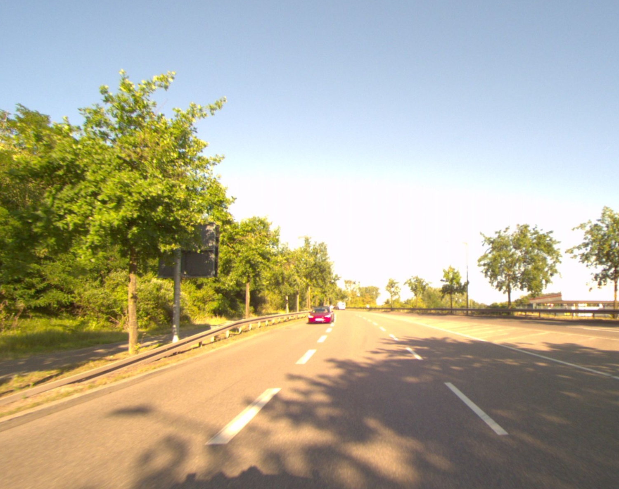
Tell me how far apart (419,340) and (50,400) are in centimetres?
1265

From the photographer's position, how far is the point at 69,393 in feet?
24.7

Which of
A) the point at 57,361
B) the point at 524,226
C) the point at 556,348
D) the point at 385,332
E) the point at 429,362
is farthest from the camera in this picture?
the point at 524,226

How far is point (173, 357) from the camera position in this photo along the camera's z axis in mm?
11873

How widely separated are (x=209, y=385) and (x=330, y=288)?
49755 mm

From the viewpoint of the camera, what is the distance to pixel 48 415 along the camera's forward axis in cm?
631

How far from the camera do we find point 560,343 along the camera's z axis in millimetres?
11773

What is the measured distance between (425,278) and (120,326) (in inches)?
1876

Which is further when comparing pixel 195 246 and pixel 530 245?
pixel 530 245

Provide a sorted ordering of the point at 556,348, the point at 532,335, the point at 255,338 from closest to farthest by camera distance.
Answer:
the point at 556,348 < the point at 532,335 < the point at 255,338

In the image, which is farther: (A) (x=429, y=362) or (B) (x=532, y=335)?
(B) (x=532, y=335)

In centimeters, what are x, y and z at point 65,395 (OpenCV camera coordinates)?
(-432, 279, 737)

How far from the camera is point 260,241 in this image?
23.0 meters

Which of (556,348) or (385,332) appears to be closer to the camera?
(556,348)

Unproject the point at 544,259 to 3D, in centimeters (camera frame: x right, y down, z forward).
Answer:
(2145, 119, 3124)

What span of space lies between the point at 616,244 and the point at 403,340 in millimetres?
16633

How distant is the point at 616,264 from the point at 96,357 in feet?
87.0

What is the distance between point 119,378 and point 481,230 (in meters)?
33.7

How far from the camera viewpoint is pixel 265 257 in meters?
23.2

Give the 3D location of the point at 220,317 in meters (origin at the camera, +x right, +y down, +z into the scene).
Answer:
(-7.30, 6.36, 33.54)

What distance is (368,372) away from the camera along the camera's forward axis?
8739mm

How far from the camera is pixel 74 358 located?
12.4m

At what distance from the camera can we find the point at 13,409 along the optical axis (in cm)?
649
